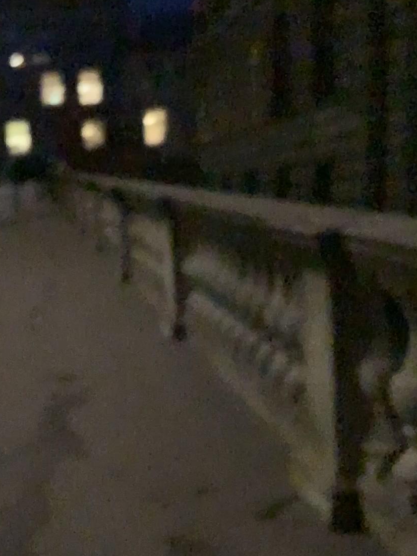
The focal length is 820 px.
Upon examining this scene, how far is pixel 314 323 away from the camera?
9.99ft

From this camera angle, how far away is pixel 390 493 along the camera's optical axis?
2.63m

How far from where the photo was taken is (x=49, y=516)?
3135mm

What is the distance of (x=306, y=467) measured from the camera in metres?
3.32

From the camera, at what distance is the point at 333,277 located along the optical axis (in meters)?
2.86

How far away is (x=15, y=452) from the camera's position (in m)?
3.89

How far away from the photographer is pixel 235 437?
12.6ft

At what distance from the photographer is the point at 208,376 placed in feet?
15.9

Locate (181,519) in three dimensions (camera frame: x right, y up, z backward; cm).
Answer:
(-10, -90, -301)

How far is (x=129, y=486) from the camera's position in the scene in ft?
11.1
